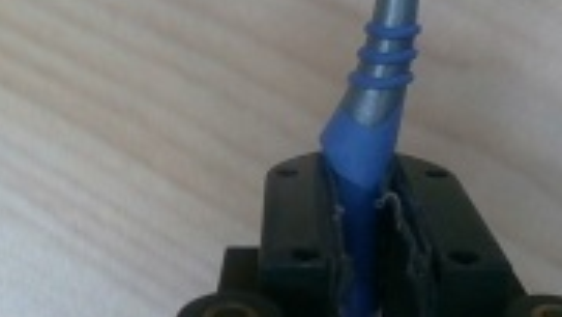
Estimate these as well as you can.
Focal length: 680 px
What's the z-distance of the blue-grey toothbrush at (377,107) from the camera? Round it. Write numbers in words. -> Ten centimetres.
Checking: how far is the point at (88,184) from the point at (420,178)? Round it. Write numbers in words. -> Nine centimetres.
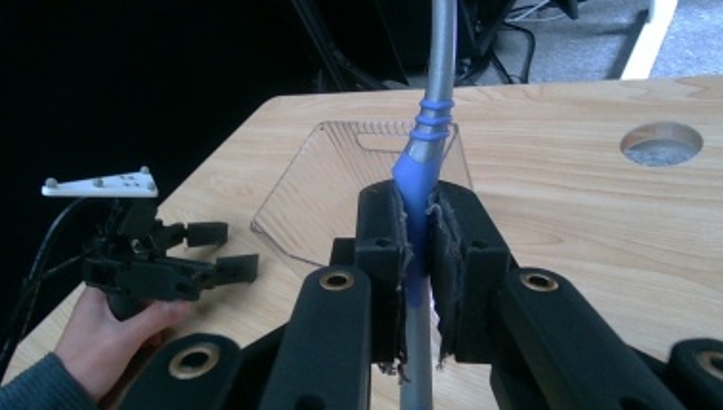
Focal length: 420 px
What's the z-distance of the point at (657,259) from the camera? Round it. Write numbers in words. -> Twenty-four centimetres.
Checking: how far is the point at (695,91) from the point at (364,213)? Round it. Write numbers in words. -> Thirty-six centimetres.
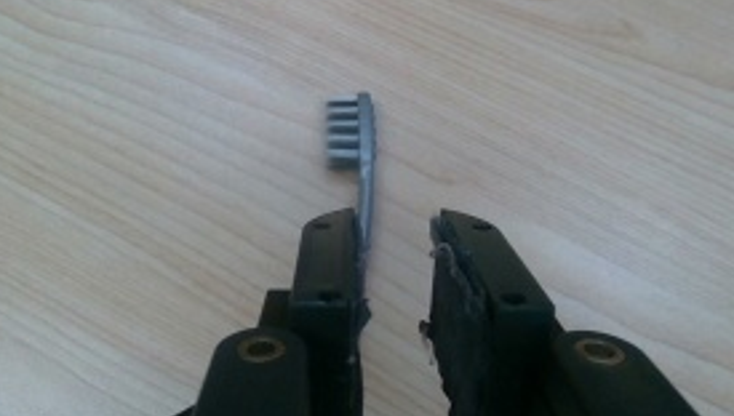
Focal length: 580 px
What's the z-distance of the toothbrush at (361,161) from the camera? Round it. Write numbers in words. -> Twenty centimetres.
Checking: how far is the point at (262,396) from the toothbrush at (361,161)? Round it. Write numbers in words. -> Fourteen centimetres.
